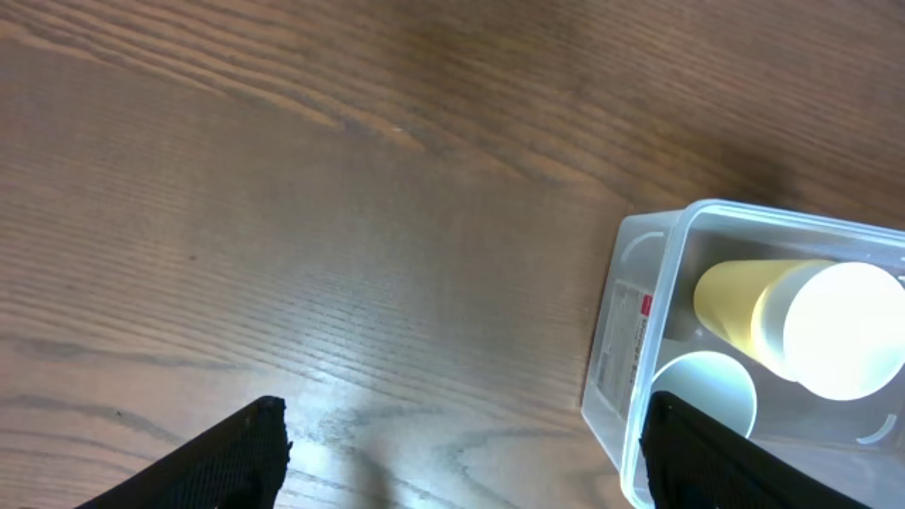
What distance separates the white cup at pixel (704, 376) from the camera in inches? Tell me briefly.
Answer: Estimated at 11.2 inches.
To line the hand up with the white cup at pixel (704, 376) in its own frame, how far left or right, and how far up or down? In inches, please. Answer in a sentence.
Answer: Move the gripper 6.1 inches to the right and 4.8 inches down.
